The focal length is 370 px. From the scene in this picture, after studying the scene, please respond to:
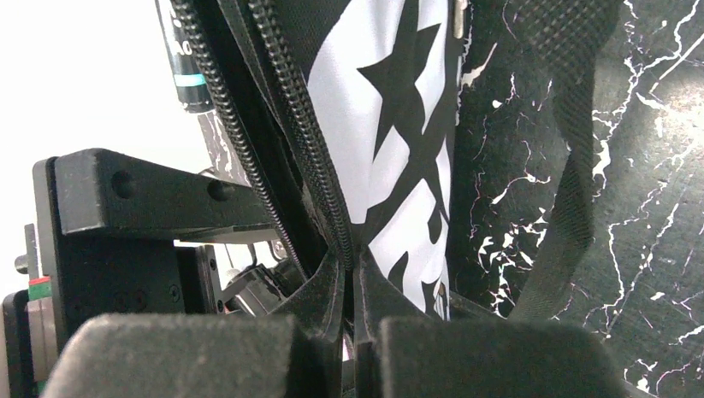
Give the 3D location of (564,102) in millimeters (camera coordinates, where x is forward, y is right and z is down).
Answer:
(219, 127, -58)

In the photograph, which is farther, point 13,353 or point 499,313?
point 499,313

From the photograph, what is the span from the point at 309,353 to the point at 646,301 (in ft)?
0.946

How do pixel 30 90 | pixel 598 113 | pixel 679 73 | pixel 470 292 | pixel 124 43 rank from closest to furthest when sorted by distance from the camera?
pixel 679 73 < pixel 598 113 < pixel 470 292 < pixel 30 90 < pixel 124 43

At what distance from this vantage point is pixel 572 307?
283mm

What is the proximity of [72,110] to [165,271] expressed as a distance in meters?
0.530

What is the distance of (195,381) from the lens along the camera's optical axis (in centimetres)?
3.0

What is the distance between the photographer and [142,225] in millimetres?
102

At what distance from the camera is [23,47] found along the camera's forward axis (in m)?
0.458

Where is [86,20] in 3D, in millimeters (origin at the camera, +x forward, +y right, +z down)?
(495, -355, -240)

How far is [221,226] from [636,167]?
0.229 m

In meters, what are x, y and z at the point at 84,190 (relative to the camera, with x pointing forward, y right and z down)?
(0.094, -0.068, -0.002)

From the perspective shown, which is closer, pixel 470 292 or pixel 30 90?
pixel 470 292

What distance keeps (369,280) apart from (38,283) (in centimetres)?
8.4

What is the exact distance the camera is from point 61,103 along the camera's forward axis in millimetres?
504

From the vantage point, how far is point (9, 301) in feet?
0.297

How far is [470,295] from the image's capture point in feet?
1.162

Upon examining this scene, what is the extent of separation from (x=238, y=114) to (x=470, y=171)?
0.235 meters

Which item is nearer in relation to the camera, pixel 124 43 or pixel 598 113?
pixel 598 113

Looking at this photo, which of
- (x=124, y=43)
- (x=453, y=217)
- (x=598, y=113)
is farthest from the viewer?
(x=124, y=43)

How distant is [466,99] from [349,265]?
19.5 centimetres

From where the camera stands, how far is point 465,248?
33.1cm

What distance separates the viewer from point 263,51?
0.078m
